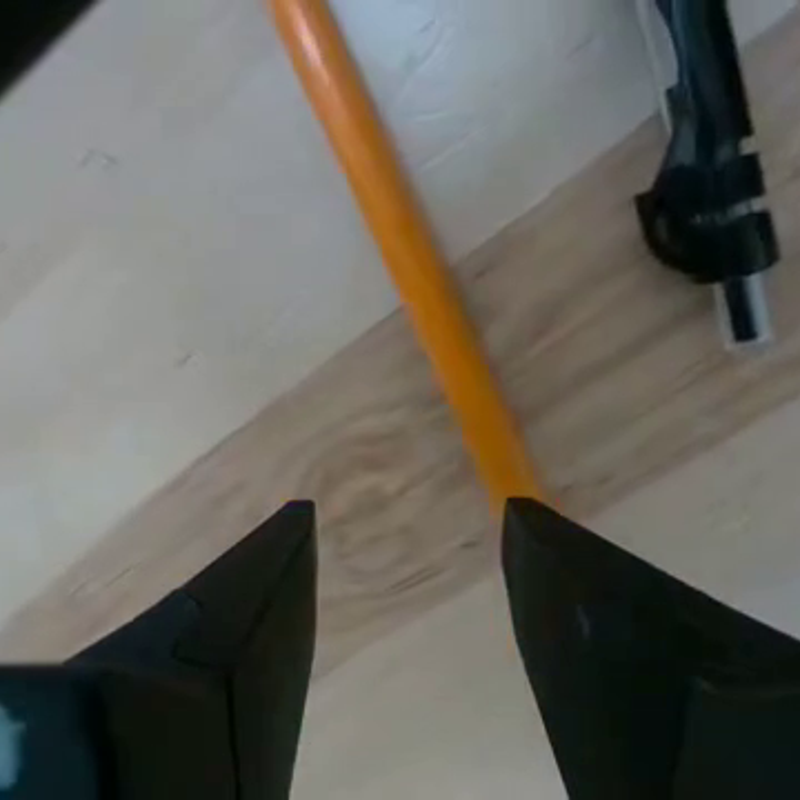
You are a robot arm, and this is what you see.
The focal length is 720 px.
### Figure out whether the black pen lies left or right of the hand.
right

### Give the up/down error between the gripper's forward axis and the black pen, measured in the wrist camera view. Report lengths in centimeters.
up: 5.1 centimetres

